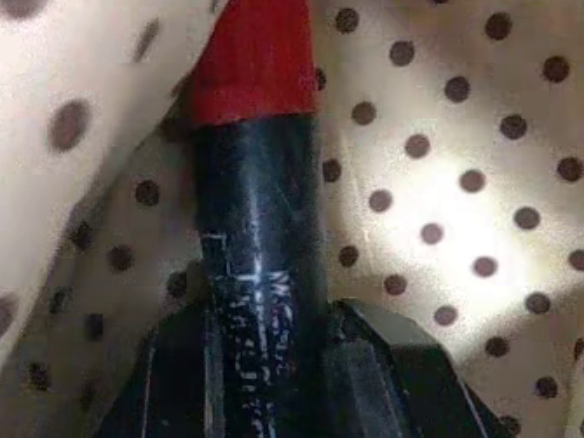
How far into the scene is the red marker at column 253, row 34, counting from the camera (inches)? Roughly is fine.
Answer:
3 in
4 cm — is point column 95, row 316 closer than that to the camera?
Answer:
no
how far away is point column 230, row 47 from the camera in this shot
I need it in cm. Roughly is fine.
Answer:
8 cm
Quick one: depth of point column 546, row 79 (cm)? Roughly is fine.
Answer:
10 cm
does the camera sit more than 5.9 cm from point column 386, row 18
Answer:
yes
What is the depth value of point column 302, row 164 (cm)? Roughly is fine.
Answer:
9 cm
